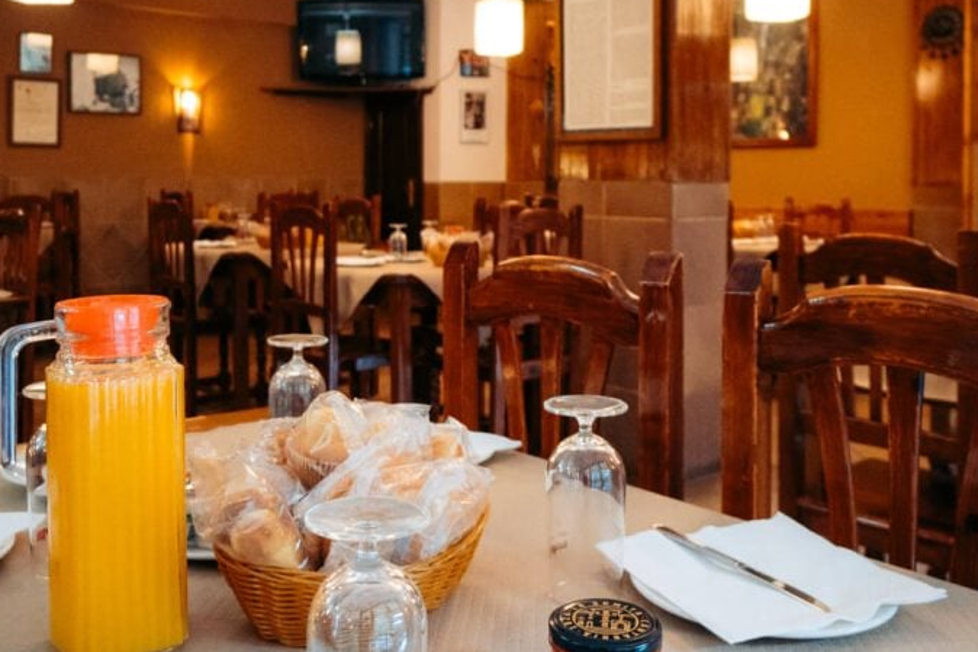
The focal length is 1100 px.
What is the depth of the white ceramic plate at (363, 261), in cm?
475.8
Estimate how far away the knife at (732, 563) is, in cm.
101.9
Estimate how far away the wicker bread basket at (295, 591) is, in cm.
85.0
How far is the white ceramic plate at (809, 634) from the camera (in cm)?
91.1
